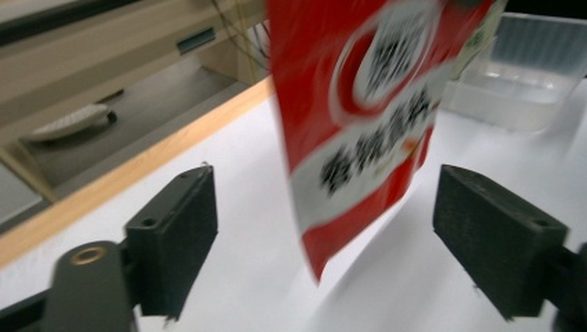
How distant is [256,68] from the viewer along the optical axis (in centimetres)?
177.4

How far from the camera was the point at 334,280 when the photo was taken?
0.273 meters

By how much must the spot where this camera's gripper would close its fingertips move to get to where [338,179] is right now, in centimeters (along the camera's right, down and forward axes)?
(1.7, 0.0, 6.9)

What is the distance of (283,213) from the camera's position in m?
0.336

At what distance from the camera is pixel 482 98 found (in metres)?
0.381

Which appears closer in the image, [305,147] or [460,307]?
[305,147]

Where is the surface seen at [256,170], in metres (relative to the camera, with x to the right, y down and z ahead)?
(-0.048, 0.006, 0.392)

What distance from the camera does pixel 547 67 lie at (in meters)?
0.431

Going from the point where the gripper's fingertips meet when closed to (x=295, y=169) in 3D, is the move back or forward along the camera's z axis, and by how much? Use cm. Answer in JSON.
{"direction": "forward", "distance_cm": 4.0}

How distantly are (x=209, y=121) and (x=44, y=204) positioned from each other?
46.55 inches

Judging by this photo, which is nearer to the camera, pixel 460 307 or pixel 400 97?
pixel 400 97

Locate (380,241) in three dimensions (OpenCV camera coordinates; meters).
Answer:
(0.085, 0.074, 0.295)

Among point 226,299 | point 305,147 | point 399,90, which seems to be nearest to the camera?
point 305,147

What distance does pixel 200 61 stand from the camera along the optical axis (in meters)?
2.101

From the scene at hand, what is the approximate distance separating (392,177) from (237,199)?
19.7 centimetres

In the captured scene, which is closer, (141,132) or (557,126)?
(557,126)

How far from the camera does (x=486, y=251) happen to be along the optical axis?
76mm

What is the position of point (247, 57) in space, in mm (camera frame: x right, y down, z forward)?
(-266, -618, 1704)

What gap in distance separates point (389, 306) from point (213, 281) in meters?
0.162

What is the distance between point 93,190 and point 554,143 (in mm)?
612

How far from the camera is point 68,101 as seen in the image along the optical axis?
1.194 m

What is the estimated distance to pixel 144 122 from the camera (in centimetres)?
168.1

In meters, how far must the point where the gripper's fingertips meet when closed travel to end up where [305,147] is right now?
0.041

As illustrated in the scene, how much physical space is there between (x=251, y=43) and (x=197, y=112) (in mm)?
490

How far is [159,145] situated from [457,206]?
0.489 m

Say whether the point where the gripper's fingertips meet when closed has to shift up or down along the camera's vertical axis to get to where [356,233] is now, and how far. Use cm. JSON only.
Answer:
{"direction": "down", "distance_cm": 4.5}

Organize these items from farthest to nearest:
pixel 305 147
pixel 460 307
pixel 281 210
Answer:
pixel 281 210, pixel 460 307, pixel 305 147
